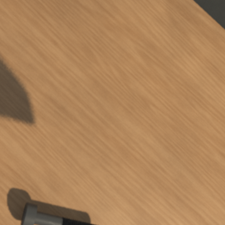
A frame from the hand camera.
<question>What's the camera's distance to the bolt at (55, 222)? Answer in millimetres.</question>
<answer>The bolt at (55, 222) sits about 219 millimetres away.</answer>
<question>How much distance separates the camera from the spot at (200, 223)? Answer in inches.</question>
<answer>10.1 inches, roughly.</answer>
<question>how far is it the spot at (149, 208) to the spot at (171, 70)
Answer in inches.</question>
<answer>I'd say 3.8 inches.</answer>
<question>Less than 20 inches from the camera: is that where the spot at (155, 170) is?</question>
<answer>Yes.</answer>
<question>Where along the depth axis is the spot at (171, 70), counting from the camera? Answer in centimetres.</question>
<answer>27.1 centimetres or so.</answer>
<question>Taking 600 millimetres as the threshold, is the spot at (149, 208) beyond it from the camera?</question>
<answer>No.</answer>
